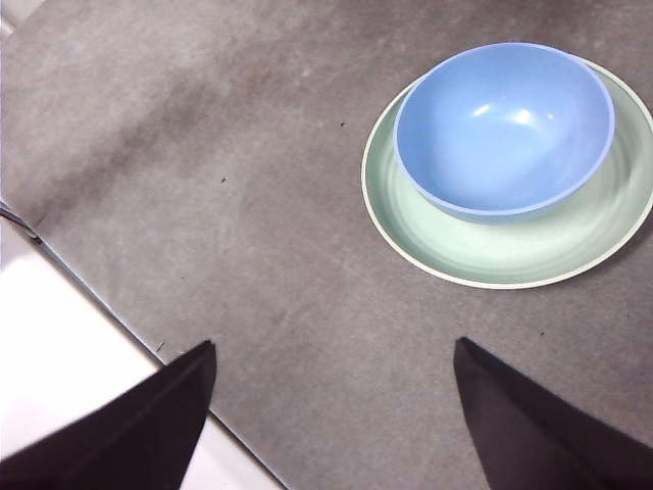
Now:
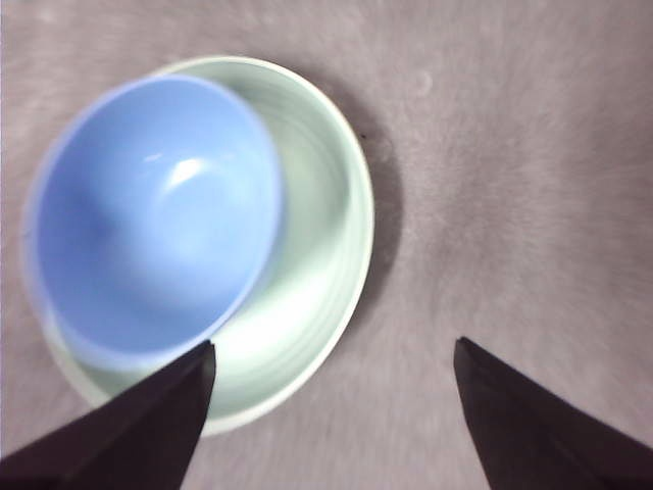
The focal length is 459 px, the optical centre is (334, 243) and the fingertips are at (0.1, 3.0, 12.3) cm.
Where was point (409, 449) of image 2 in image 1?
[607, 369]
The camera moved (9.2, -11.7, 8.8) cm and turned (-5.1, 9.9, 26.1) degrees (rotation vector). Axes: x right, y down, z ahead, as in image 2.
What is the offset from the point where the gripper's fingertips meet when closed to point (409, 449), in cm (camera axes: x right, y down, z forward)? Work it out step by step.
Same point in image 1: (607, 369)
Lens distortion: small
Without the rotation = (607, 369) rotated by (5.1, -9.9, -26.1) degrees = (525, 216)
Parallax in y = 216 − 449 = -233 px
Pixels from centre = 216 − 243 = -27 px
Depth = (focal length × move down − pixels from centre × move ahead) / parallax = (459 × (-11.7) − (-27) × 8.8) / (-233) = (-5370.3 − (-237.6)) / (-233) = -5132.7 / (-233) = 22.0 cm
Right of the camera = (x − centre x) × depth / focal length = (409 − 334) × 22.0 / 459 = 3.6 cm
Down from the camera = (y − centre y) × depth / focal length = (449 − 243) × 22.0 / 459 = 9.9 cm
From the fingertips = (right, down, depth) − fingertips = (3.6, 9.9, 22.0) − (0.1, 3.0, 12.3) = (3.5, 6.9, 9.7) cm
Between the fingers? no
